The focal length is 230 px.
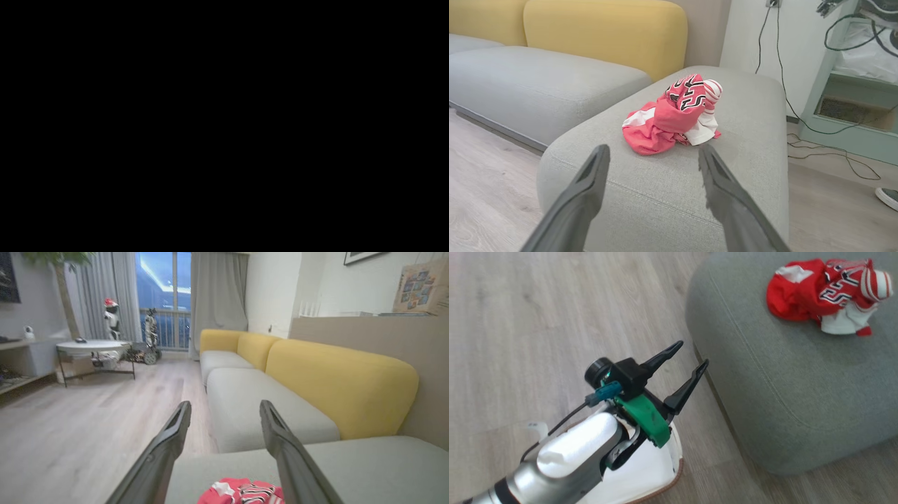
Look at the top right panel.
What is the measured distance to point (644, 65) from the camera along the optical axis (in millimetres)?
1209

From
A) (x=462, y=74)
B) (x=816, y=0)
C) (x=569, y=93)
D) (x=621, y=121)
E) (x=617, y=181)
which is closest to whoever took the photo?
(x=617, y=181)

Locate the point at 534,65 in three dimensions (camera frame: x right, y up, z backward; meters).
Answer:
(-0.648, 0.282, -0.999)

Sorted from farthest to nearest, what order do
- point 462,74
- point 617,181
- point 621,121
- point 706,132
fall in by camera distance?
point 462,74
point 621,121
point 706,132
point 617,181

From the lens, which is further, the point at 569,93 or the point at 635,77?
the point at 635,77

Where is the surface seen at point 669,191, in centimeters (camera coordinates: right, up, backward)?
(-0.8, -12.0, -41.5)

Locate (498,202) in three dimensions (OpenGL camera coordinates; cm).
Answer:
(-61.6, -27.0, -74.5)

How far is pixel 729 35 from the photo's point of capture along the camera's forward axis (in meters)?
1.481

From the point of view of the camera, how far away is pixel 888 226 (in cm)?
85.4

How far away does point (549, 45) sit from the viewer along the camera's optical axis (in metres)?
1.455

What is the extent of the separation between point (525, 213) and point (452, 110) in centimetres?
109.1

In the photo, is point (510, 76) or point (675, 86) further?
point (510, 76)

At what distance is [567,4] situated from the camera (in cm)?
130.8

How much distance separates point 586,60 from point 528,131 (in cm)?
47.4

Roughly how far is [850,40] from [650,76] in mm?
1075

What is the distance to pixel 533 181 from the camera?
84.4 centimetres

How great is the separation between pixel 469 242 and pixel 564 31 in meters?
1.215

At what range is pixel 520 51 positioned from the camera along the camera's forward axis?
47.84 inches

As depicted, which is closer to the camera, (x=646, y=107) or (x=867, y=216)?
(x=646, y=107)

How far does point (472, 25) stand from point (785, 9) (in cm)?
235.0

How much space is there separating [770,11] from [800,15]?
6.64 inches

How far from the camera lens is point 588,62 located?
1120mm

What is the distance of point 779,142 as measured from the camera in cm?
60.8
